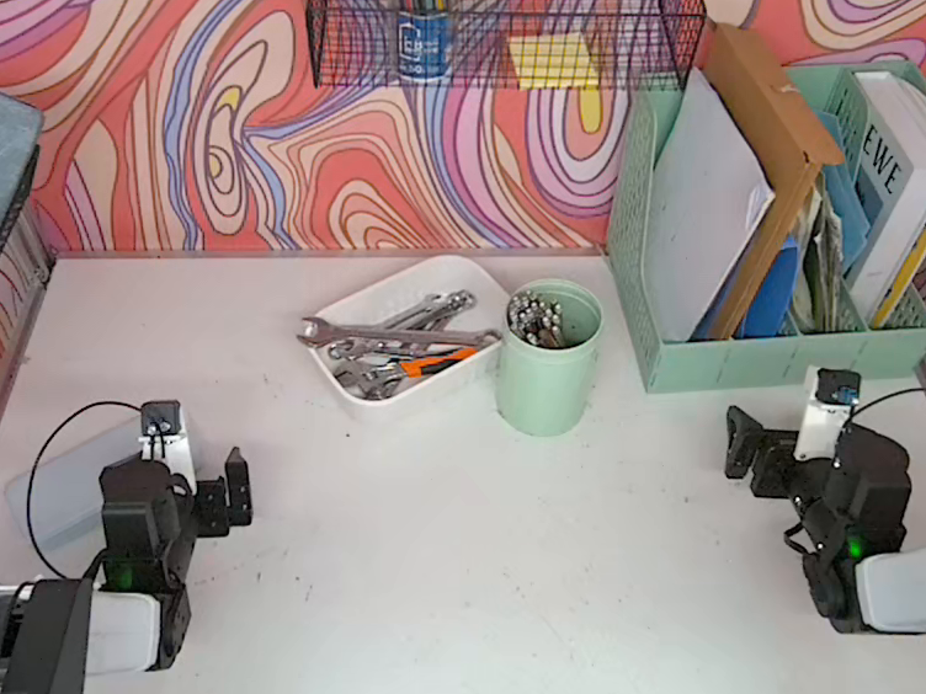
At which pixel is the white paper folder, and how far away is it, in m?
(712, 192), 0.971 m
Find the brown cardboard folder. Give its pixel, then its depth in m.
(794, 151), 0.846 m
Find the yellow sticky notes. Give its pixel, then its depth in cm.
(557, 57), 92.2 cm
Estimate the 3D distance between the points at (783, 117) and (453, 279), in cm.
42.2
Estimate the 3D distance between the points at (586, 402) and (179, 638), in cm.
54.1
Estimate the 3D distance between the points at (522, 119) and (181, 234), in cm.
48.7
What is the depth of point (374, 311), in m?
1.120
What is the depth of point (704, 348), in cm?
103.7
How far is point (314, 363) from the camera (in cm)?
103.4
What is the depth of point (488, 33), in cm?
102.8
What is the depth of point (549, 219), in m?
1.229
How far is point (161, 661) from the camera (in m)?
0.695
